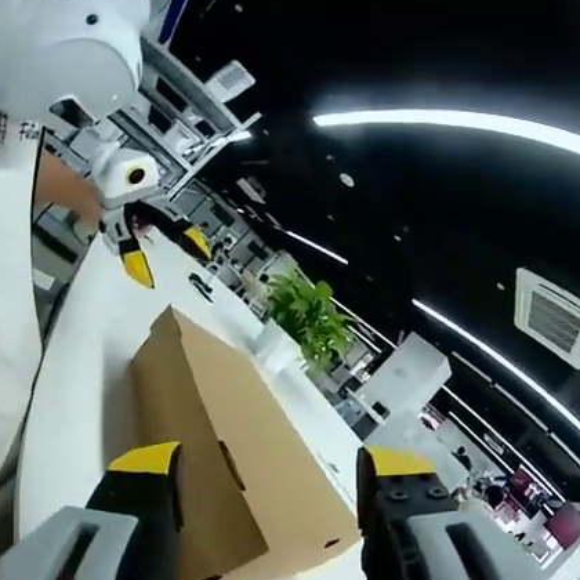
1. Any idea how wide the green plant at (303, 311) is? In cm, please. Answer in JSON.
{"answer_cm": 19.0}
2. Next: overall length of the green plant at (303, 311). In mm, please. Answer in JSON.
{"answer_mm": 339}
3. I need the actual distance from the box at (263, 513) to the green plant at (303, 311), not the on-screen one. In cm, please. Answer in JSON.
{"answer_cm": 76.5}
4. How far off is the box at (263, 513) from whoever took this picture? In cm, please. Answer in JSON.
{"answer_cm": 14.2}
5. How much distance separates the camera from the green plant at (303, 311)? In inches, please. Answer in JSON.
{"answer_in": 34.8}
